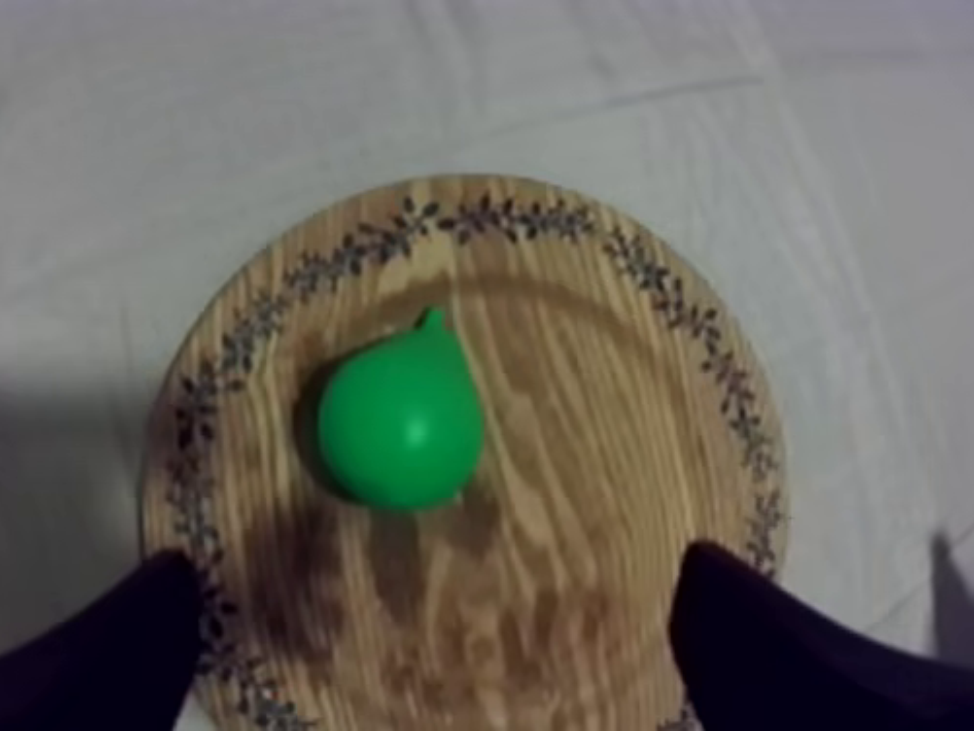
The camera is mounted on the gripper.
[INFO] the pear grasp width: 0.073 m
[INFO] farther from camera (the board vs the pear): The board
